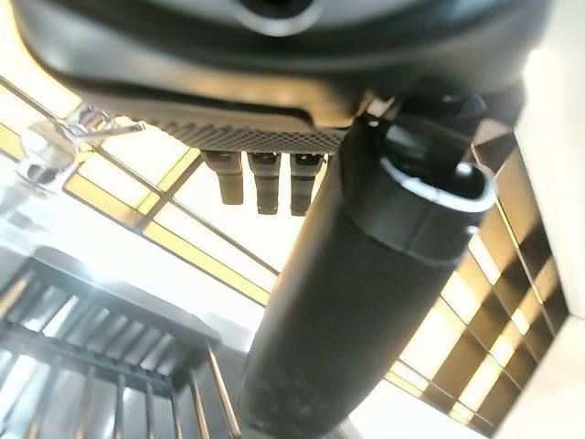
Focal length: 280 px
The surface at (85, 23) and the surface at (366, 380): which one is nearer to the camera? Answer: the surface at (85, 23)
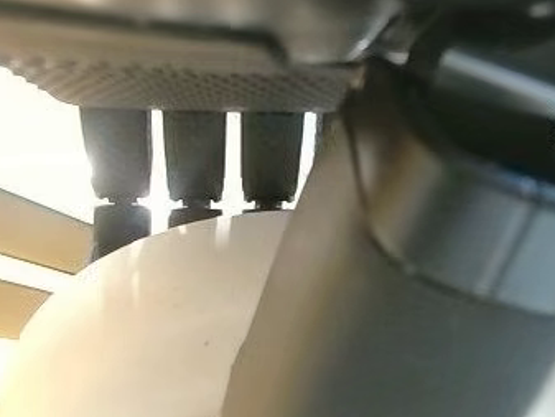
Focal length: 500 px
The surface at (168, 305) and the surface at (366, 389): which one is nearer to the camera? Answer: the surface at (366, 389)
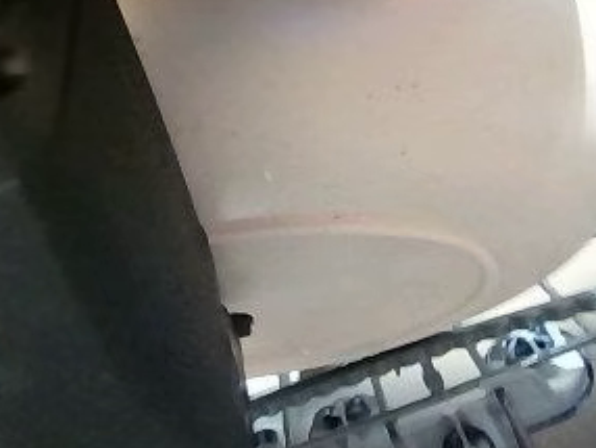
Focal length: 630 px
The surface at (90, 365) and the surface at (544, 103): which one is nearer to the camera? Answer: the surface at (90, 365)
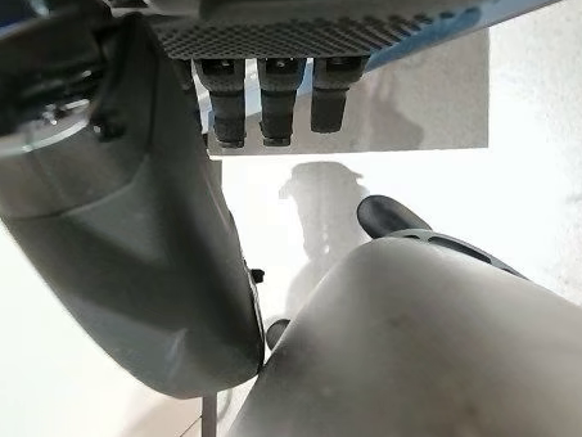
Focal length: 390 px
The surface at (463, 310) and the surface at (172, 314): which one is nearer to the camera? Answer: the surface at (172, 314)
